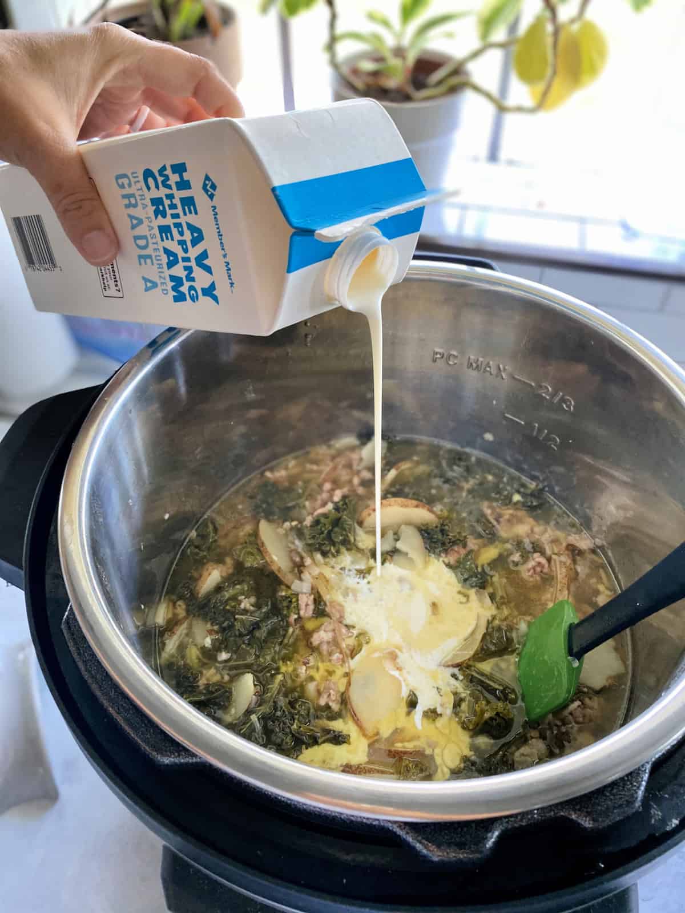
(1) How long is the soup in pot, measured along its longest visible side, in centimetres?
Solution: 21.9 centimetres
